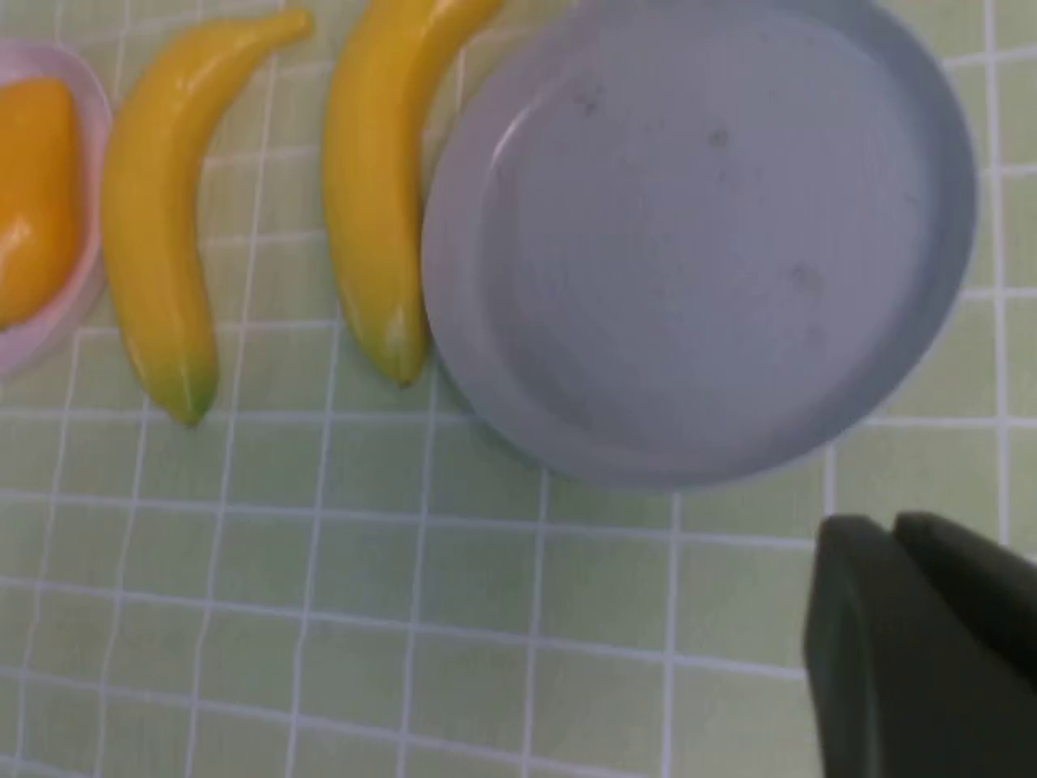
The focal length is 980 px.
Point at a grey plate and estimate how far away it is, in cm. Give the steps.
Position in the image: (697, 245)
Edges: (423, 244), (972, 244)
Apparent size = 972 − 423 = 549 px
Real size ≈ 19.1 cm
Distance from the camera = focal length × real size / apparent size = 980 × 19.1 / 549 = 34.1 cm
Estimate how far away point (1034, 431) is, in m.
0.30
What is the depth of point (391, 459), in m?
0.39
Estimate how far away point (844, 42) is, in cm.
34.4
